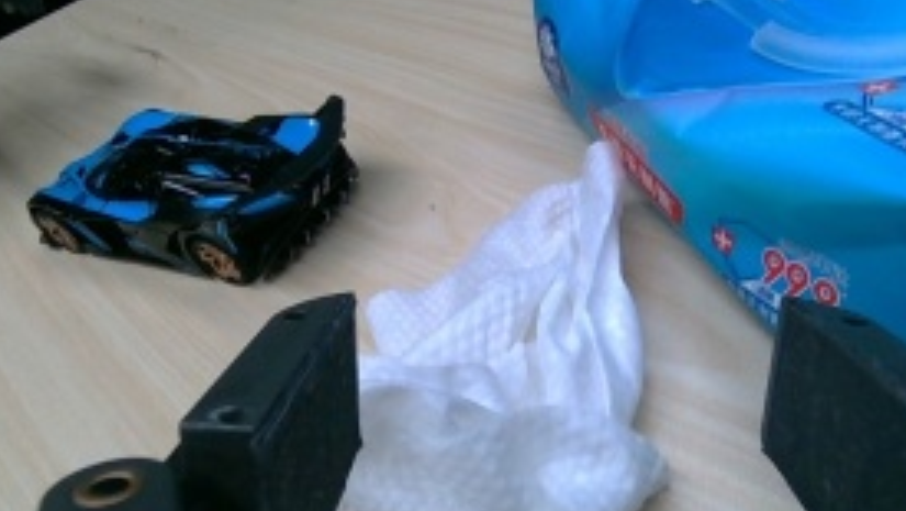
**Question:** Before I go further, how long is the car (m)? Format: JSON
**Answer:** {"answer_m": 0.125}

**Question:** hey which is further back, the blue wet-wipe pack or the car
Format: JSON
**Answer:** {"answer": "car"}

